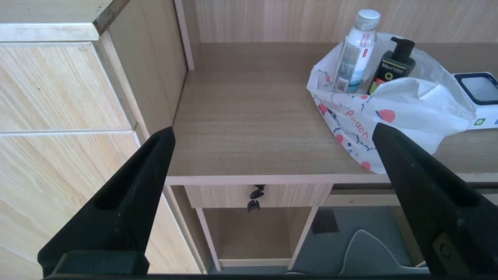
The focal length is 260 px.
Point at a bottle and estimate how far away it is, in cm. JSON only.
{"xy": [360, 39], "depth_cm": 43.6}
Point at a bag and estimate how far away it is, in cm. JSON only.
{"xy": [419, 103], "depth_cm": 39.6}
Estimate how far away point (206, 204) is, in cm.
52.9
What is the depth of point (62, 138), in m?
0.359
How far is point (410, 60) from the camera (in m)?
0.493
